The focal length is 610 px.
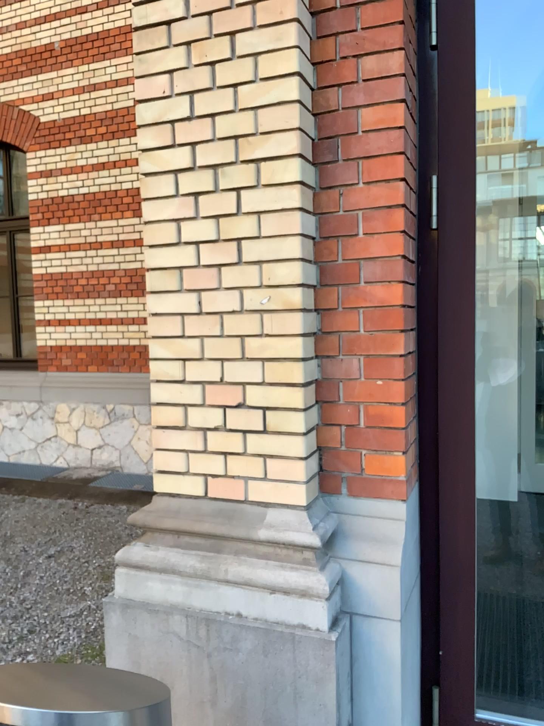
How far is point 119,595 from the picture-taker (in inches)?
73.9

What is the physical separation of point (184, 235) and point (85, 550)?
3102mm

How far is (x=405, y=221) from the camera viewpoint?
68.4 inches

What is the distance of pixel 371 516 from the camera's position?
1.75m

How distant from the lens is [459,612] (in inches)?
75.9

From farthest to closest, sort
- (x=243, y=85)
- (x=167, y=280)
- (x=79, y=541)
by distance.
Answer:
(x=79, y=541) > (x=167, y=280) > (x=243, y=85)

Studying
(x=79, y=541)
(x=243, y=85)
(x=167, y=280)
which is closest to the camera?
(x=243, y=85)

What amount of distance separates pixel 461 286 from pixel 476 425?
7.33 feet

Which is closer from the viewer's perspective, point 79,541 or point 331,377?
point 331,377

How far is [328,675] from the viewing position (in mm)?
1604

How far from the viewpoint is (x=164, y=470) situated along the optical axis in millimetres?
1883

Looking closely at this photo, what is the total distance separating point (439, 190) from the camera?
6.03 feet

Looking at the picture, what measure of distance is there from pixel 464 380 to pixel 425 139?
2.47 ft

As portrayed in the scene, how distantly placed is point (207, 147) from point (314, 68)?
38cm

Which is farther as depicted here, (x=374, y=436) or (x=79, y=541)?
(x=79, y=541)

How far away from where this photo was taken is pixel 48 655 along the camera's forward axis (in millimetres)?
2836

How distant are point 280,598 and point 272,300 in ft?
2.70

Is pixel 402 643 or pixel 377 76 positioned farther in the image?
pixel 402 643

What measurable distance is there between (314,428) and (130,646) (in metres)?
0.87

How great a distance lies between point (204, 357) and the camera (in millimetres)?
1800

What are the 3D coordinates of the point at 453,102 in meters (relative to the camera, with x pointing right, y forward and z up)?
(0.55, 1.83, 0.76)

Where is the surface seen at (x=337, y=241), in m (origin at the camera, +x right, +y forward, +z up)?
(0.19, 1.76, 0.33)

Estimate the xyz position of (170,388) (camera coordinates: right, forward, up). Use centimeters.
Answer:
(-31, 185, -10)
